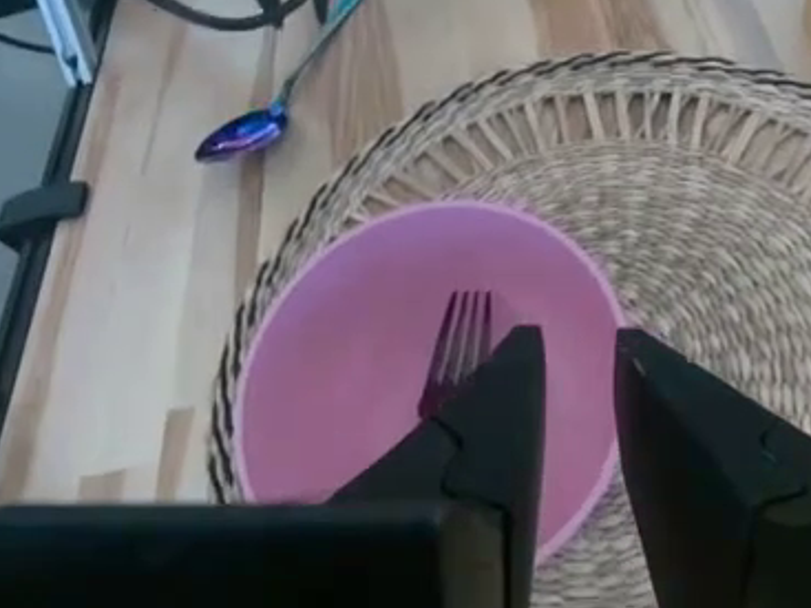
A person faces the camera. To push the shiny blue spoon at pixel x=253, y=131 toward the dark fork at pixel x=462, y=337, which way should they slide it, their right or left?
left

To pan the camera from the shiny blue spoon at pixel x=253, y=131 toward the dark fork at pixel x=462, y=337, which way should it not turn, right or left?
left

